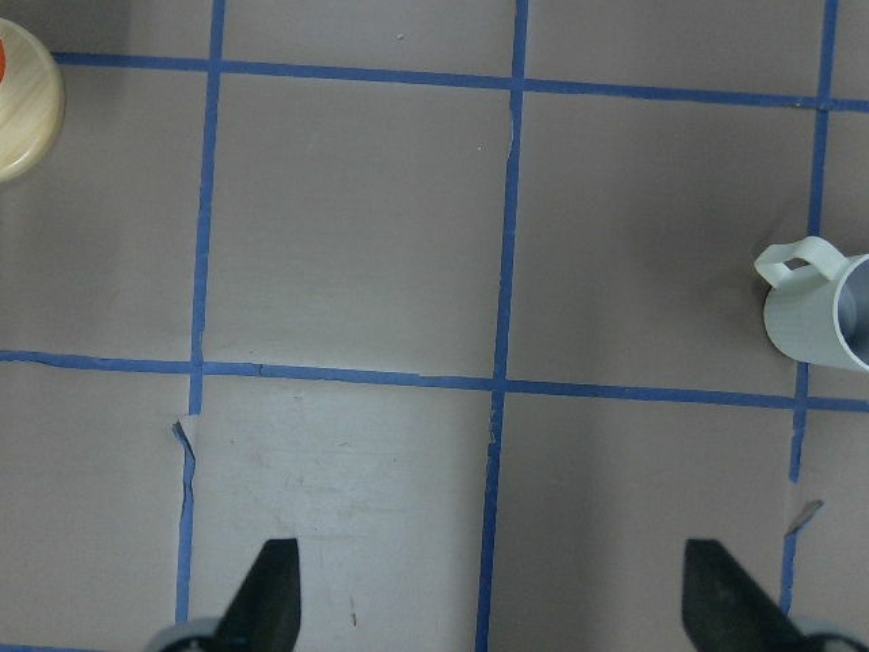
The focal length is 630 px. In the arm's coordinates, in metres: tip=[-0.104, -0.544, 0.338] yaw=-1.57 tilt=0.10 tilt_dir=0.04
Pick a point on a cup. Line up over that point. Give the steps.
Cup: at (816, 311)
Going straight down, the gripper lands at: (456, 399)
Gap right in the picture ~ 0.245 m
Gap up in the picture ~ 0.067 m
Picture right, in the arm's axes = (cos(yaw), sin(yaw)) = (cos(-1.57), sin(-1.57)) = (0.001, -1.000)
Picture up, in the arm's axes = (-sin(yaw), cos(yaw)) = (1.000, 0.001)
Move = gap right * picture right + gap up * picture up = 0.245 * (0.001, -1.000) + 0.067 * (1.000, 0.001) = (0.067, -0.245) m
New position = tip + move = (-0.104, -0.544) + (0.067, -0.245) = (-0.037, -0.789) m
Distance to move = sqrt(0.067**2 + (-0.245)**2) = 0.254 m
Lined up already (within 0.02 m)? 0.254 >= 0.02, so no
